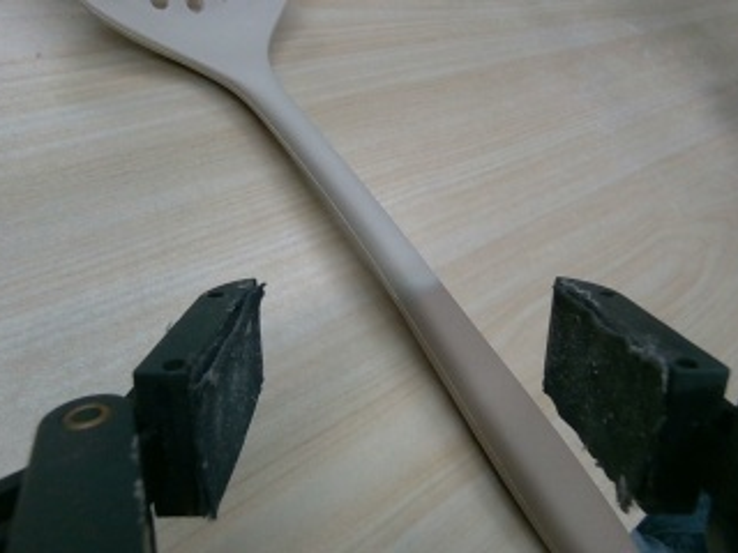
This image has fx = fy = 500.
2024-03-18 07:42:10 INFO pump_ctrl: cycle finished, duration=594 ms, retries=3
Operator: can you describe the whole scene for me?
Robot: a close-up view looks down at a light wood-grain surface with a beige-grey utensil lying diagonally across it. two worn black gripper fingers reach in from the left and right, on either side of the handle. a bit of something blue shows at the bottom right edge.
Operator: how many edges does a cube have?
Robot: a cube has 12 edges.
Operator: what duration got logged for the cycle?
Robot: 594 ms
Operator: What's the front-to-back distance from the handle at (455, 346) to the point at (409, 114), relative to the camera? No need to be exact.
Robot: With the handle at (455, 346) set to zero depth, the point at (409, 114) sits at 2 in.
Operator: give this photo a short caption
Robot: gripper poised over a slotted utensil
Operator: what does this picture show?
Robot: a pale kitchen utensil with a slotted head lies on a light wood-look surface, between two dark gripper fingers.
